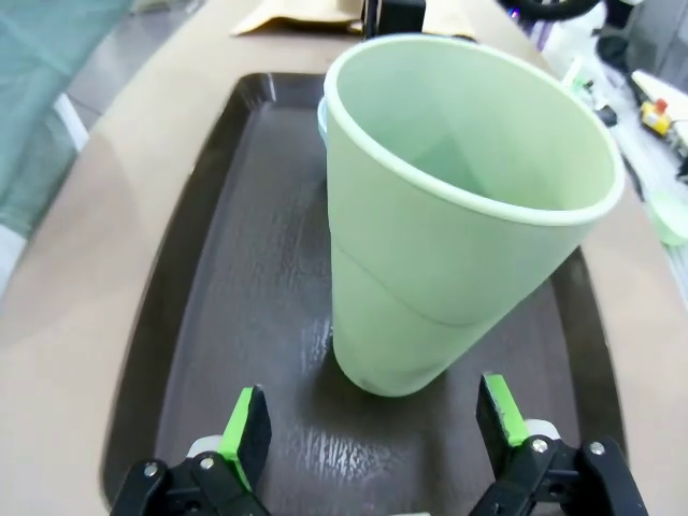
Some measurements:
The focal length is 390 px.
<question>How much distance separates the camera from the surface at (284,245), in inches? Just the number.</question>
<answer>10.3</answer>
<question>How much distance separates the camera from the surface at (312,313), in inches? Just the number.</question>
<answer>9.2</answer>
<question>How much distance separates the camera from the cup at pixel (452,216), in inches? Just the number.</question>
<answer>2.9</answer>
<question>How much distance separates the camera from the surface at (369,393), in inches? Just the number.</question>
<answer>8.2</answer>
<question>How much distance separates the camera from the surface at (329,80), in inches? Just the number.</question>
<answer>3.7</answer>
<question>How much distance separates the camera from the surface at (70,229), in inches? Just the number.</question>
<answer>10.2</answer>
